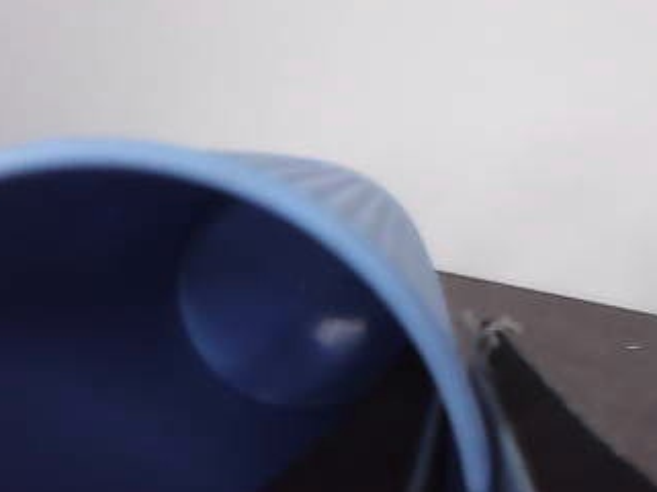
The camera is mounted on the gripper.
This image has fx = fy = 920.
Between the spot at pixel <72, 193> and the spot at pixel <199, 236>, the object deeper in the scene is the spot at pixel <199, 236>.
The distance separating the spot at pixel <72, 193> and the spot at pixel <297, 406> is roughly 8.3cm.
In this image, the depth of the spot at pixel <76, 462> is roughly 16.6cm.
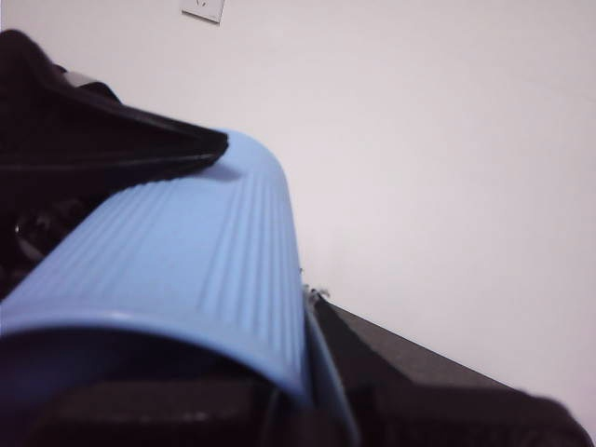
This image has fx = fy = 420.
Between the spot at pixel <214, 221> and the spot at pixel <349, 72>, the object deeper in the scene is the spot at pixel <349, 72>.
The distance separating the spot at pixel <149, 336> and the spot at pixel <349, 72> is roughly 71.3cm.
In this image, the depth of the spot at pixel <309, 185> is roughly 85.1cm.
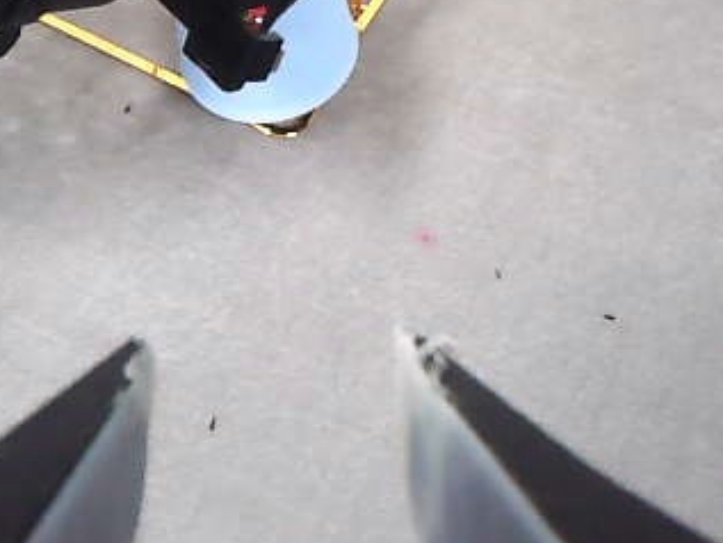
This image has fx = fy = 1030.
Between the spot at pixel <493, 496> and the spot at pixel <247, 174>, the object deeper in the scene is the spot at pixel <247, 174>.
The distance separating the spot at pixel <192, 158> and the spot at pixel <35, 532> is roughly 40.9cm.
In this image, the depth of the spot at pixel <192, 158> is roughly 48.2cm.
